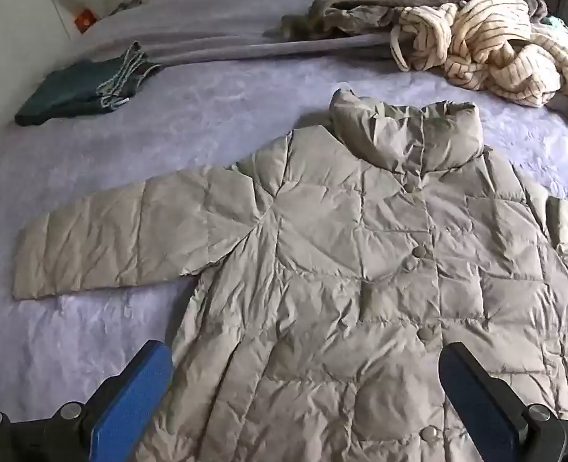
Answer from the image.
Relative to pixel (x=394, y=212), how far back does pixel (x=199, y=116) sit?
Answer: 16.0 centimetres
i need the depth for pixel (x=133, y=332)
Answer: 34.2 centimetres
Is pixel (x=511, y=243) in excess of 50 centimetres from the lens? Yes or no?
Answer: No
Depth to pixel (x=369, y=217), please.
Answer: 38.4 centimetres
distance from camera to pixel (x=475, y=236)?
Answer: 35.0 centimetres
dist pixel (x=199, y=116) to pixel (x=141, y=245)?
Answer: 28.0 centimetres
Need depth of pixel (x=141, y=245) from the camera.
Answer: 37.9 centimetres
